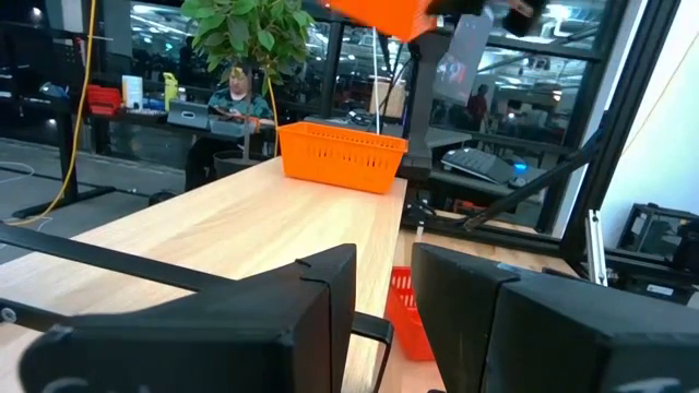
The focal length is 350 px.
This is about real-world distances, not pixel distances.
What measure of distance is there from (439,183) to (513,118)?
2.277 m

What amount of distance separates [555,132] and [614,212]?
107.9 cm

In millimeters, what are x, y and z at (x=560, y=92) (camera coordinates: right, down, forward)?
(1605, -835, 2704)

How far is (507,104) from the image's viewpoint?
279.2 centimetres

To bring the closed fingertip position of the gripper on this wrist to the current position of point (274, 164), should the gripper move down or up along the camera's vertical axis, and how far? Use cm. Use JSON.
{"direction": "up", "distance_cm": 6.9}

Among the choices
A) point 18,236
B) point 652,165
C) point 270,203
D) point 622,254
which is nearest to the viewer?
point 18,236

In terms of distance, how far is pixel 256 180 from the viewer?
0.397 metres

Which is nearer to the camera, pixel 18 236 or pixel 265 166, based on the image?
pixel 18 236

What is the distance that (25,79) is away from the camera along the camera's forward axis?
1912mm

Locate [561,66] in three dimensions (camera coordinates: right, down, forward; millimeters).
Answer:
(1590, -1022, 2661)

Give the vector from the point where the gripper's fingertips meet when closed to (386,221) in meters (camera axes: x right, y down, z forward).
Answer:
(0.022, 0.001, 0.232)

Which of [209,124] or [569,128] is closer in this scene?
[209,124]

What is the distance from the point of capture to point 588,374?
42 millimetres

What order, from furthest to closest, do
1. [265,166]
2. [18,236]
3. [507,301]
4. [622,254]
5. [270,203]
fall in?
[622,254], [265,166], [270,203], [18,236], [507,301]

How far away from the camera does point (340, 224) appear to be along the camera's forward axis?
0.313 meters

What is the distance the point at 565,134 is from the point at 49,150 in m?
4.054

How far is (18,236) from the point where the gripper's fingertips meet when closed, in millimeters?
170

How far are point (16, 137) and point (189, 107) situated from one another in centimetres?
195.9

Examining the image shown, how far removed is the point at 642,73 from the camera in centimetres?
50.0

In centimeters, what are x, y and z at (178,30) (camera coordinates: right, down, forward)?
(-132.8, -130.1, 267.2)

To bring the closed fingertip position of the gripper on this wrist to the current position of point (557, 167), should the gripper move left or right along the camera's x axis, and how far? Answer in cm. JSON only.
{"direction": "right", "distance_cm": 33.0}

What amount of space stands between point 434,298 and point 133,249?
0.658ft

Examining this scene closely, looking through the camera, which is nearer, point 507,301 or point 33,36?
point 507,301

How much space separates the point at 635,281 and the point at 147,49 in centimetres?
324.8

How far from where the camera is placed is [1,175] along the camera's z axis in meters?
2.292

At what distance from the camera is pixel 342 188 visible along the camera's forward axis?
430 millimetres

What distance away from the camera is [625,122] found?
20.61 inches
